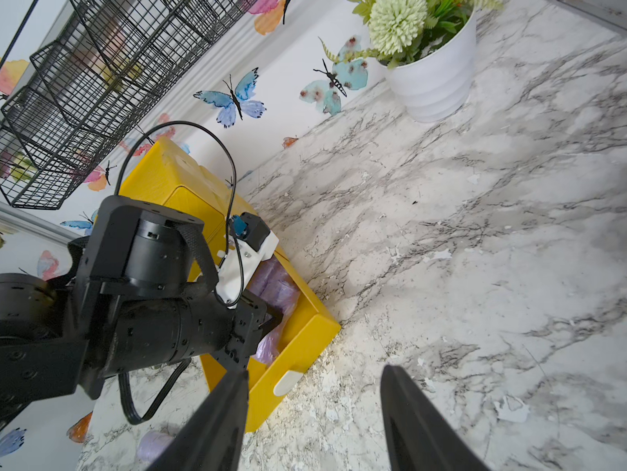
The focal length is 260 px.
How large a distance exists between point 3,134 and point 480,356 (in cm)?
85.9

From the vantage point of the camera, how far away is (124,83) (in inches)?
18.79

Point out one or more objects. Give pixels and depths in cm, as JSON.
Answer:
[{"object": "marble table", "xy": [499, 245], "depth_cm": 30.3}]

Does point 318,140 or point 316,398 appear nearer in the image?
point 316,398

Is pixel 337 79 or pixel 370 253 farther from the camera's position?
pixel 337 79

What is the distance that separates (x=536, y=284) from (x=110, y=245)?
1.216 ft

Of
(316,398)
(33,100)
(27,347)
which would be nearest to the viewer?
(27,347)

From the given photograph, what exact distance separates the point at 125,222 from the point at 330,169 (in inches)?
15.70

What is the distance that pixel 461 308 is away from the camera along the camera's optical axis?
0.295 m

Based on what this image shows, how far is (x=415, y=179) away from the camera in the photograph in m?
0.400

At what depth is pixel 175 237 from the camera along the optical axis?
184 millimetres

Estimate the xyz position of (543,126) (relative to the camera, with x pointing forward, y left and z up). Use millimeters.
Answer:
(333, -286, 127)

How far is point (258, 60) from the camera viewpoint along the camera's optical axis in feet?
1.640

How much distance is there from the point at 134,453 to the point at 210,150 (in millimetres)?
581

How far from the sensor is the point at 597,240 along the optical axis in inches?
10.25

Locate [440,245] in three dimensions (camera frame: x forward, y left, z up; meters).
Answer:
(0.339, -0.161, -0.011)

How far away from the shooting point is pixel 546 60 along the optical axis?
36.9cm

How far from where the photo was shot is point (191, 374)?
0.476 metres
